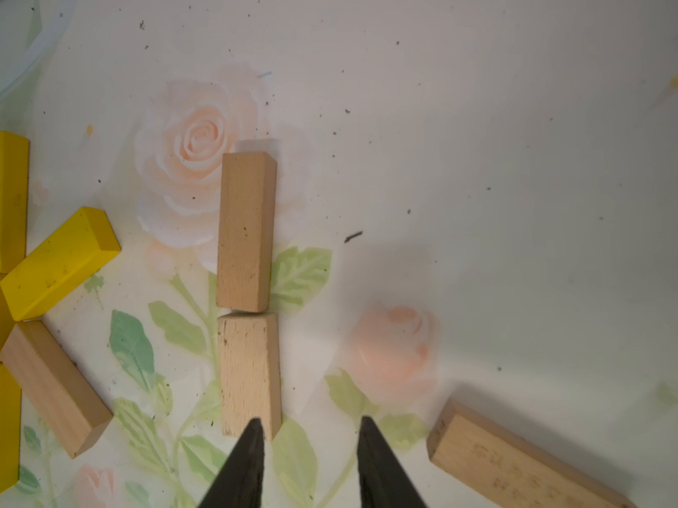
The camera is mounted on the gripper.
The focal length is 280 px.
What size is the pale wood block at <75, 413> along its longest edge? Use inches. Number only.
3.6
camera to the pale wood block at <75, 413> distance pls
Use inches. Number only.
7.2
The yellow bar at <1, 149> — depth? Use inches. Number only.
7.4
